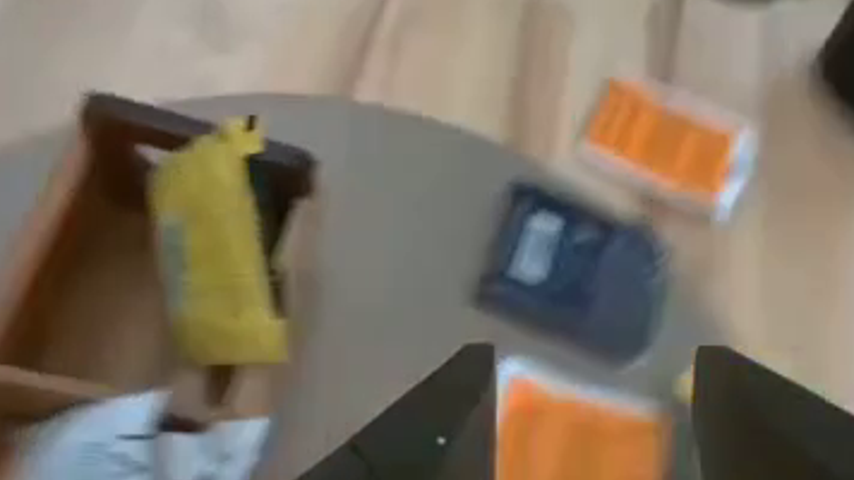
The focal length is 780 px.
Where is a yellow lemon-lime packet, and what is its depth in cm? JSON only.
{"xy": [219, 303], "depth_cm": 21.7}
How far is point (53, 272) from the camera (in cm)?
23.2
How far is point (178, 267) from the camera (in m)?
0.24
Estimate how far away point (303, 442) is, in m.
0.26
